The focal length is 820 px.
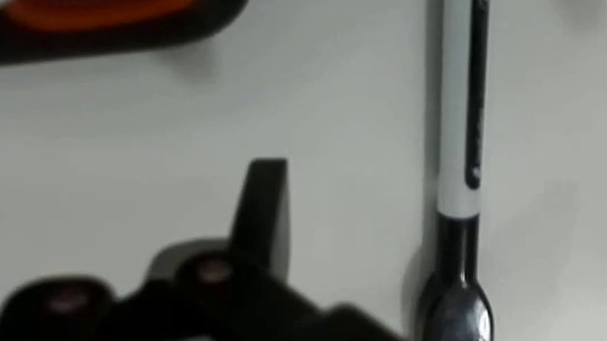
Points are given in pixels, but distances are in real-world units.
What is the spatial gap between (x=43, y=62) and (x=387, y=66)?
0.248 ft

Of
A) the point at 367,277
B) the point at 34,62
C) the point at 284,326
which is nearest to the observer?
the point at 284,326

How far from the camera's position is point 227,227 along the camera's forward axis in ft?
0.674

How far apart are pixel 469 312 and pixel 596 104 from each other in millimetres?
62

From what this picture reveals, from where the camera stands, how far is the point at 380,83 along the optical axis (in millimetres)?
192

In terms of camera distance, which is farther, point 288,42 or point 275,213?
point 288,42

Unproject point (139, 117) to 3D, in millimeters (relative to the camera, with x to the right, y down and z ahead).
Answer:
(-37, -12, 191)

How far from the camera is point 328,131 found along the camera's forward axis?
0.645 feet

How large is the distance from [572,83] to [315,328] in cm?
12.5

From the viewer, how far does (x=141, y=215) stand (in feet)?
0.663

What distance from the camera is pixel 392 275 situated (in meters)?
0.216

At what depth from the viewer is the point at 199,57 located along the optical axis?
7.31 inches

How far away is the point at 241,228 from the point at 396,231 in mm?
86

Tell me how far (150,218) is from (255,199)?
70 millimetres

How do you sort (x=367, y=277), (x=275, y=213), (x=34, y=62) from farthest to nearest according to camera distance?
1. (x=367, y=277)
2. (x=34, y=62)
3. (x=275, y=213)

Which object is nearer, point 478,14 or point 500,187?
point 478,14

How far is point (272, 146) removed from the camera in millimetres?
197

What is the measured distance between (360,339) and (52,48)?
0.329 ft

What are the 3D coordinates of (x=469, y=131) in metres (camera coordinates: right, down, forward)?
(0.039, -0.009, 0.192)

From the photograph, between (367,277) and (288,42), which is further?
(367,277)

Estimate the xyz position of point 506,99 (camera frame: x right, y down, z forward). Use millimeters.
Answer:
(49, -17, 197)

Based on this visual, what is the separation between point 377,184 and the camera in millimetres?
204

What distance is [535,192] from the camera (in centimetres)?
20.9
